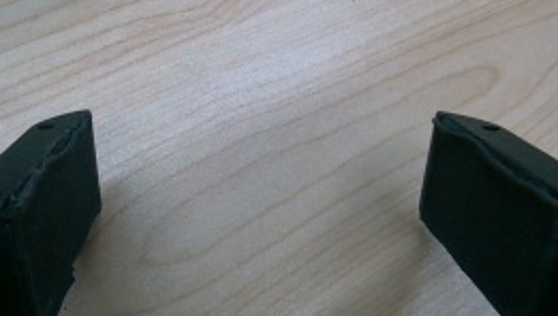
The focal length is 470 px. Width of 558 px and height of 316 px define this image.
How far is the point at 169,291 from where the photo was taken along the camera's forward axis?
0.10 meters

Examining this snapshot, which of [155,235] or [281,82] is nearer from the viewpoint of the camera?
[155,235]

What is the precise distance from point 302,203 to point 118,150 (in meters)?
0.04

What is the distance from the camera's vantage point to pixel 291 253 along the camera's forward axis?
0.10 metres

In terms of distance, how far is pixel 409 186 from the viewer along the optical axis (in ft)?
0.38

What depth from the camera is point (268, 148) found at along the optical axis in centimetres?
11.4

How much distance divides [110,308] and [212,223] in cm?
2.8

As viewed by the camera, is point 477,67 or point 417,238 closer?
point 417,238

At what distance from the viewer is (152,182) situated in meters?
0.11

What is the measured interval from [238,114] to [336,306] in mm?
51

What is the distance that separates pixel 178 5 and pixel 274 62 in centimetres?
3.3

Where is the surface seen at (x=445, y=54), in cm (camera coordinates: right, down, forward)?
(4.6, -2.9, 13.5)

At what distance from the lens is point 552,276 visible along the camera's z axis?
71mm

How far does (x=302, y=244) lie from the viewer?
10.5 centimetres

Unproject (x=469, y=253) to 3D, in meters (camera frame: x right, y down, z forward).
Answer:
(0.033, 0.017, 0.086)

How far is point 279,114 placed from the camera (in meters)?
0.12

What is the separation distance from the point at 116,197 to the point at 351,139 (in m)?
0.06

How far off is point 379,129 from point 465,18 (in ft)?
0.16

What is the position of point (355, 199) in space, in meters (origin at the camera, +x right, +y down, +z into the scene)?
(0.018, 0.010, 0.112)

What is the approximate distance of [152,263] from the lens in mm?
98
